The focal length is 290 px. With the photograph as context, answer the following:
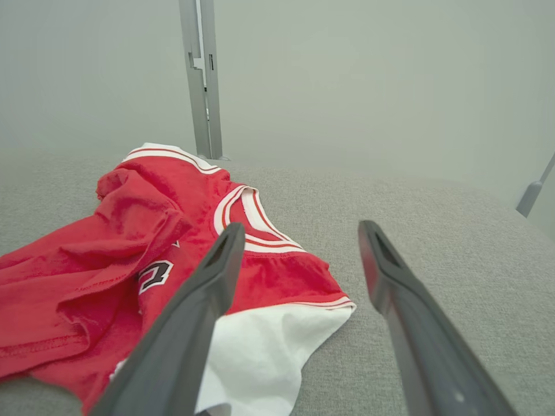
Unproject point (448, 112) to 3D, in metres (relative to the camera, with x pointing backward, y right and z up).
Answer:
(-0.731, 0.456, 0.253)

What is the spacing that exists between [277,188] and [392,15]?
54.7 centimetres

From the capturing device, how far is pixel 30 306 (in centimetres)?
20.1

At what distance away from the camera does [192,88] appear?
29.27 inches

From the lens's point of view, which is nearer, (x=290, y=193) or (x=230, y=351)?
(x=230, y=351)

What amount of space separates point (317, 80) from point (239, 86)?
0.199 m

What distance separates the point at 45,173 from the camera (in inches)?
16.01

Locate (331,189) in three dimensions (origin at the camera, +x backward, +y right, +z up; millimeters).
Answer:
(-401, 77, 26)

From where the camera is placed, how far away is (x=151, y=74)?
732mm

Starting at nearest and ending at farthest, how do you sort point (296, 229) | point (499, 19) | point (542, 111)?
point (296, 229) < point (499, 19) < point (542, 111)

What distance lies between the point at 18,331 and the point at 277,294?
17.4 cm

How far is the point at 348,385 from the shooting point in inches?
7.33

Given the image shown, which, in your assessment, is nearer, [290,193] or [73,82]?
[290,193]

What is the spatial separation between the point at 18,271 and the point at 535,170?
113.5cm

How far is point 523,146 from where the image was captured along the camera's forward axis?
2.497 feet

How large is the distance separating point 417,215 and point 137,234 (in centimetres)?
31.7

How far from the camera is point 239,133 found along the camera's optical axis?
0.800 m

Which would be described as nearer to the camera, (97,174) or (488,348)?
(488,348)

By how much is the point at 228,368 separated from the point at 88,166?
1.315ft

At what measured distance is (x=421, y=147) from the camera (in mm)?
785

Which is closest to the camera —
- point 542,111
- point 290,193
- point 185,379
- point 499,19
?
point 185,379

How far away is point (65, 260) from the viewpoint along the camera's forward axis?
0.759 feet

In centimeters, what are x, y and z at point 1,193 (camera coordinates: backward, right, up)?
(-35.4, -34.2, 1.8)
